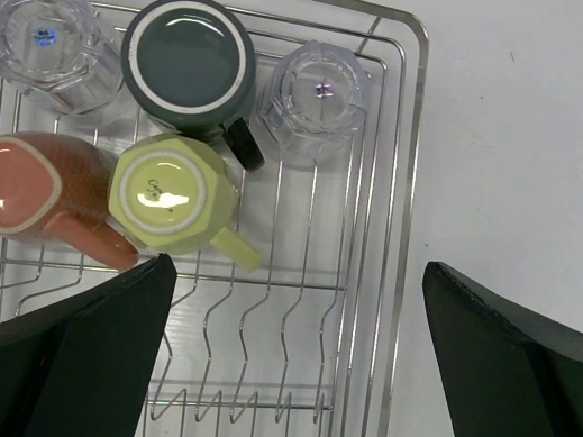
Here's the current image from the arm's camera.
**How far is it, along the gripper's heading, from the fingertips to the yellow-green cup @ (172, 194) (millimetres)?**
~84mm

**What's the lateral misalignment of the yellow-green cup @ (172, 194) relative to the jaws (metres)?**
left: 0.076m

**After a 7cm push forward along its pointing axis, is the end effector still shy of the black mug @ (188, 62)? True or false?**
true

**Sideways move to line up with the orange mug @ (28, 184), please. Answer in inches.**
left: 6.1in

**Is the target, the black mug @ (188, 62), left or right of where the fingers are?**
left

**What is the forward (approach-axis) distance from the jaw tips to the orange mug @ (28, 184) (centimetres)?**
~8.3cm

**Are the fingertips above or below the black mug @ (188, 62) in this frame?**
below

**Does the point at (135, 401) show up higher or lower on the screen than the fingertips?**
lower

